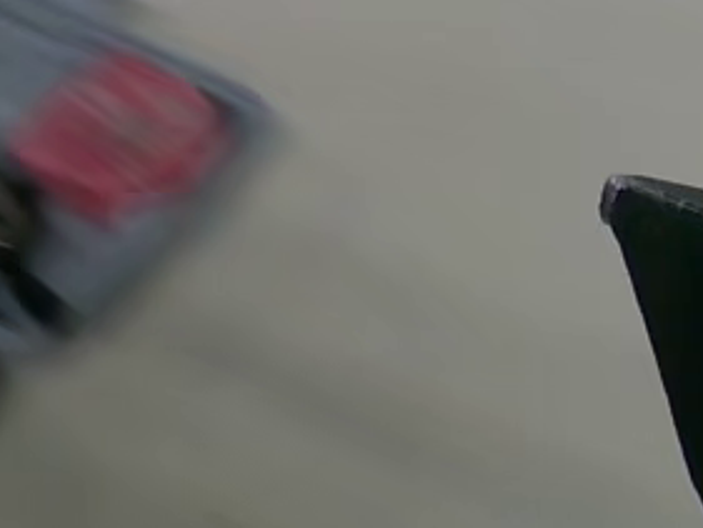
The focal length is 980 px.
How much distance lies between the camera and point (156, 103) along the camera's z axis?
0.30m

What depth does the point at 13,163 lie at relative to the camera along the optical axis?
0.27 m

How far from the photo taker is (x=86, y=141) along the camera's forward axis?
28.3 centimetres

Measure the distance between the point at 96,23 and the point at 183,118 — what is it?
0.07 meters

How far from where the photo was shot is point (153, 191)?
0.28 m

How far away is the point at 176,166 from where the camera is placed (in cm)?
28.0

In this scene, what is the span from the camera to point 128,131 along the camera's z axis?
0.947 ft

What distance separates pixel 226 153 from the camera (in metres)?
0.29

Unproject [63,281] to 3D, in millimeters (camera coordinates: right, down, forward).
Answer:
(-75, 5, 249)

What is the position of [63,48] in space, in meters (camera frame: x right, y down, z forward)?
(-0.098, -0.073, 0.320)

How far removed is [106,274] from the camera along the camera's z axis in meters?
0.26

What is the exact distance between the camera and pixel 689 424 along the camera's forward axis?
95 mm

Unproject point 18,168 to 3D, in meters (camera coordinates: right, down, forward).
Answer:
(-0.096, -0.027, 0.272)
